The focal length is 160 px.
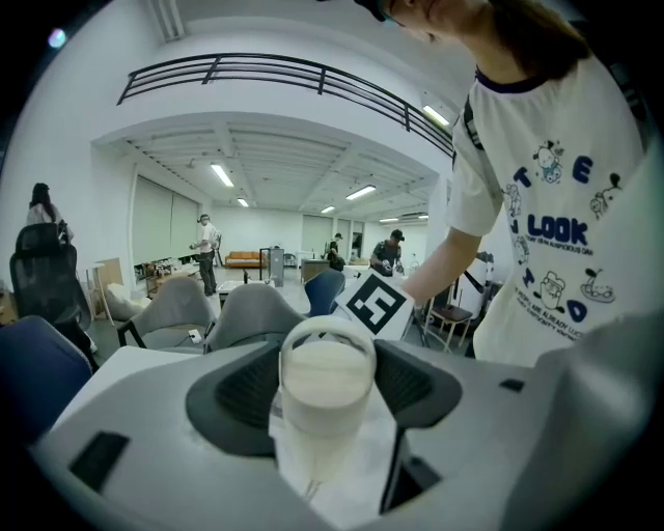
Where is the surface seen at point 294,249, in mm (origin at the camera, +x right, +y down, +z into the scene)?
(-1357, -596, 5847)

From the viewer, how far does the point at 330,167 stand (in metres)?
2.88

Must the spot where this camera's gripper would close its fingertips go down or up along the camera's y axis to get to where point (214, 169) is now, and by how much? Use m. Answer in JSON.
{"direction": "up", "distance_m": 1.768}

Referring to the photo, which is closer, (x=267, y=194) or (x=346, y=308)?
(x=346, y=308)

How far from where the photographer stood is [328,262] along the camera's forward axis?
4.53 meters

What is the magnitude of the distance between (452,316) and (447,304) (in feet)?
1.40

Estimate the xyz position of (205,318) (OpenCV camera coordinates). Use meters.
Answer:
(-0.666, 0.292, 0.687)

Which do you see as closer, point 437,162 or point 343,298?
point 343,298

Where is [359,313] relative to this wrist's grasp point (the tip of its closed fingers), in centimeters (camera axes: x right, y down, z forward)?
(2.6, 0.2, 6.0)

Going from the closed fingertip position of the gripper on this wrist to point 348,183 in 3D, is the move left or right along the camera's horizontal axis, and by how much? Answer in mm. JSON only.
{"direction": "right", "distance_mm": 468}

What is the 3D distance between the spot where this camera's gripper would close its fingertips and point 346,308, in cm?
7.2

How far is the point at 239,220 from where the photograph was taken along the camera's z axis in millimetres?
5047

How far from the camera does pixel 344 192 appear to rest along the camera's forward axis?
4497 mm

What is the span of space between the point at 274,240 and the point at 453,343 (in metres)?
5.88

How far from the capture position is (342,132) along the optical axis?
4.950 ft

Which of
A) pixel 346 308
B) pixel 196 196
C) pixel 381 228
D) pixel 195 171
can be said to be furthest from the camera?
pixel 381 228

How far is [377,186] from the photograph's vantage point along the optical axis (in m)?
3.76

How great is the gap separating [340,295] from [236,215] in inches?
241.82

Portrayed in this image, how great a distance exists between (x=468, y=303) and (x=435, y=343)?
1.01 m

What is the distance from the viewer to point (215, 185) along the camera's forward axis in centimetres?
362.0

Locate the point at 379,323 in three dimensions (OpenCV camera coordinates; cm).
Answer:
(5.2, 6.1, 15.4)

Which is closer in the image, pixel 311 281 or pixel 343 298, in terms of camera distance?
pixel 343 298

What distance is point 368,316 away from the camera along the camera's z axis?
163 millimetres

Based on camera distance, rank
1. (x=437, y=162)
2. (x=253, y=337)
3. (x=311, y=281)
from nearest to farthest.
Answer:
(x=253, y=337) < (x=311, y=281) < (x=437, y=162)

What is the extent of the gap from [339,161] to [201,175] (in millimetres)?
3379

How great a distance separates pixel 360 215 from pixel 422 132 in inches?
136.78

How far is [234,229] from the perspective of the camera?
16.589 ft
